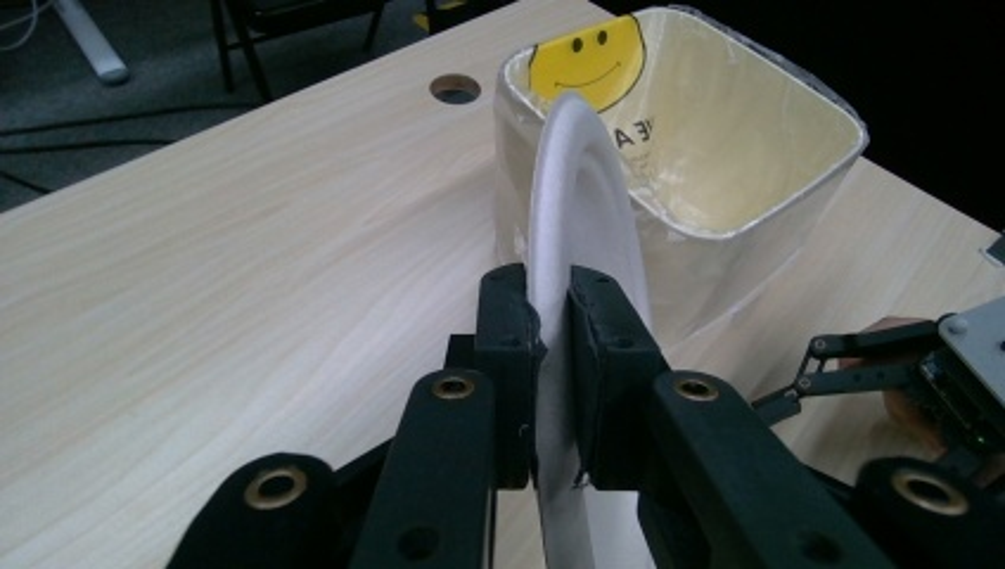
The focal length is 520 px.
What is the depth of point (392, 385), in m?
0.323
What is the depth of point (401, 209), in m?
0.408
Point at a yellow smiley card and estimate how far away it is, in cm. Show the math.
Position in the image: (591, 62)
Endpoints: (576, 31), (603, 110)
Apparent size = √((603 - 576)² + (110 - 31)²) = 83 px
True size ≈ 5.4 cm
Distance = focal length × true size / apparent size = 520 × 5.4 / 83 = 33.8 cm
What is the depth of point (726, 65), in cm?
32.8
